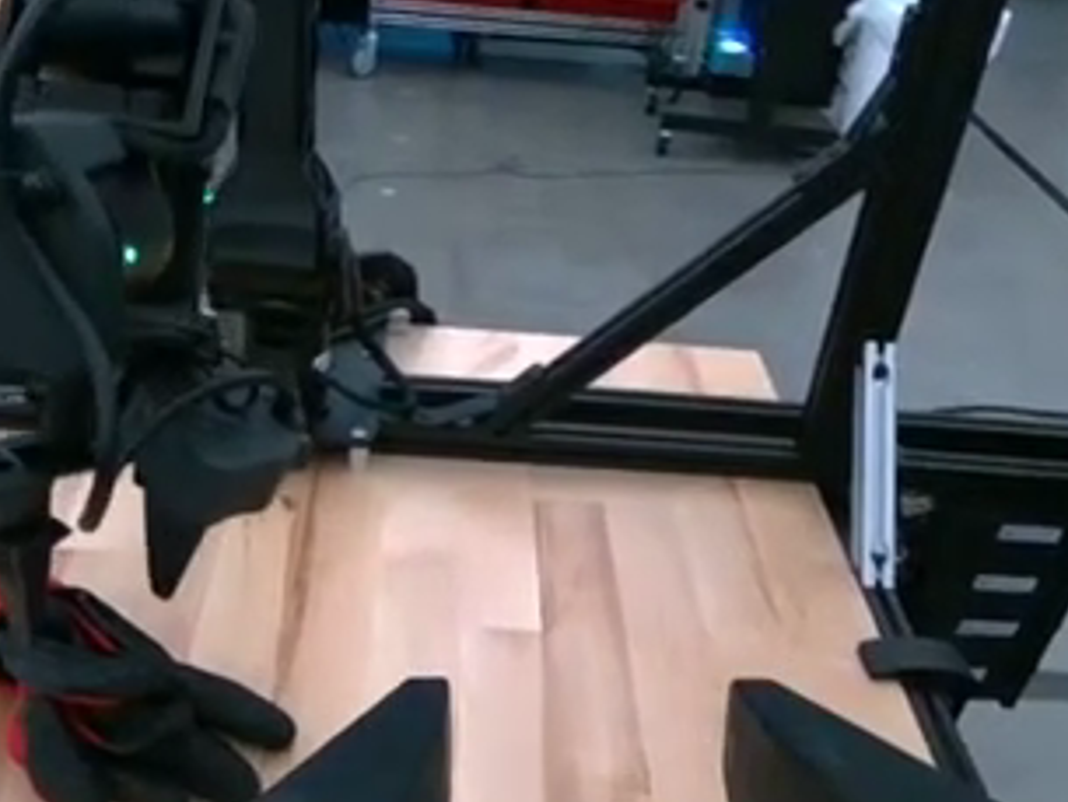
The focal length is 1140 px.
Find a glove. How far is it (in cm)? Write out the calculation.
Location: (127, 723)
Edge pixels: (39, 792), (139, 627)
Size in pixels = √((139 - 39)² + (792 - 627)²) = 193 px
True size ≈ 8.3 cm
Depth = focal length × true size / size in pixels = 1140 × 8.3 / 193 = 49.0 cm
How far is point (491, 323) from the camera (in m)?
2.807
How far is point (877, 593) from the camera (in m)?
0.682
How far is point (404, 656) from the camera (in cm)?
59.9
